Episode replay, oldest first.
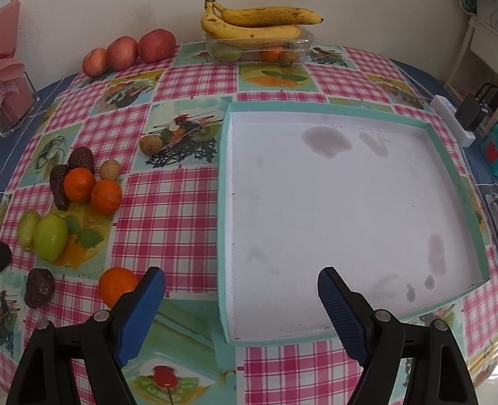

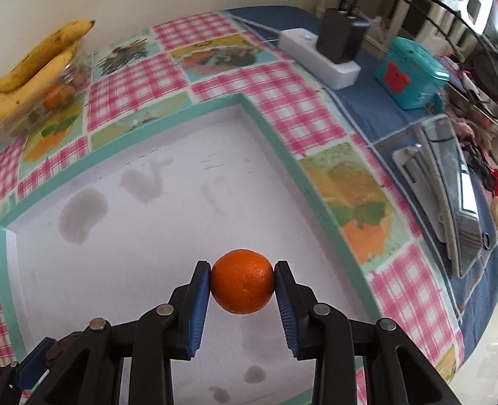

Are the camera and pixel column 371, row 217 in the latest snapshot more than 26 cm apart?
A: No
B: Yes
A
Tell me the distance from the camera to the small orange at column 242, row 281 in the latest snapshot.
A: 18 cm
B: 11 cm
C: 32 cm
B
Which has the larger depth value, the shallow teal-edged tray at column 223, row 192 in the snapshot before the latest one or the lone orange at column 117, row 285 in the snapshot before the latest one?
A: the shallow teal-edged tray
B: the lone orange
A
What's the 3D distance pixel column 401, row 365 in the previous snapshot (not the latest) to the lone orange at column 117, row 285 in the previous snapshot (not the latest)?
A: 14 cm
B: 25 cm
B
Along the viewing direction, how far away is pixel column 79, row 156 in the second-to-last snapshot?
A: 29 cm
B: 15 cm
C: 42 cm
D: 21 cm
D
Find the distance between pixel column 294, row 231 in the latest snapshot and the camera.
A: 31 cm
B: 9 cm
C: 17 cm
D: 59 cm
C
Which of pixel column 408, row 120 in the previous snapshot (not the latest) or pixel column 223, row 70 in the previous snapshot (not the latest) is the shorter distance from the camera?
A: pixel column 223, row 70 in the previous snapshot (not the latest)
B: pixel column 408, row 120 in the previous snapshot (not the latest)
B
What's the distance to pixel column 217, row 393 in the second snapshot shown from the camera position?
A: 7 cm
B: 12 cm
B
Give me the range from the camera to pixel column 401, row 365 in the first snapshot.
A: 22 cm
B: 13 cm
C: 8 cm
B
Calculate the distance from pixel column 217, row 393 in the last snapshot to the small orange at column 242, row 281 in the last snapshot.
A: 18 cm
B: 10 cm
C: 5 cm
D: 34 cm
B
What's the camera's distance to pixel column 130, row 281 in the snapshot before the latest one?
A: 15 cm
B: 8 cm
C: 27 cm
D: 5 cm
A
